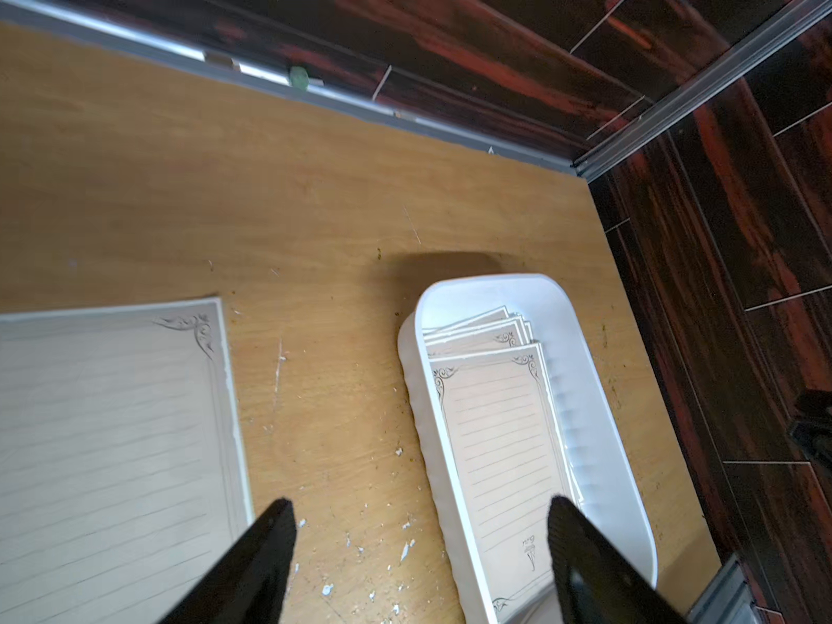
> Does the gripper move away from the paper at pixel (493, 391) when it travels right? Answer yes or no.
No
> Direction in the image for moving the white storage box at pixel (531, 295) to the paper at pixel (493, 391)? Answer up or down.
down
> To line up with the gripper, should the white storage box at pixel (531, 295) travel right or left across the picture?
left
